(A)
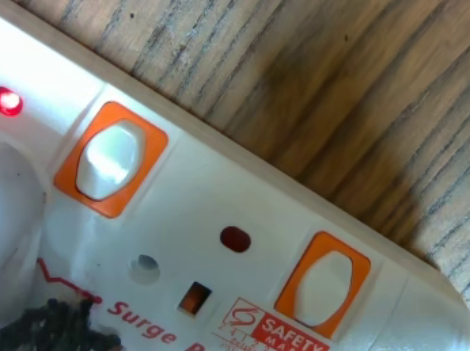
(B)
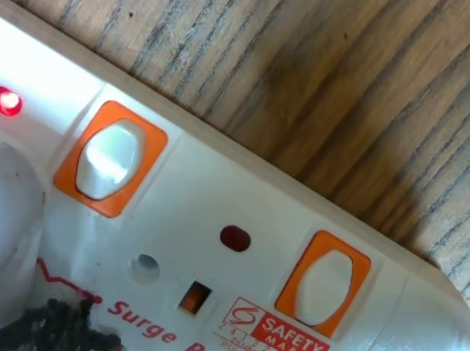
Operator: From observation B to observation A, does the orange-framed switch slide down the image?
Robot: yes
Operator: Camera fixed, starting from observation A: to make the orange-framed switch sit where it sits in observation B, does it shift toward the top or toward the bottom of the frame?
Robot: toward the top
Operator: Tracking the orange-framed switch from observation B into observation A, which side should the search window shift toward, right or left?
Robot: right
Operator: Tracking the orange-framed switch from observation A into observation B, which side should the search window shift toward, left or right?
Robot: left
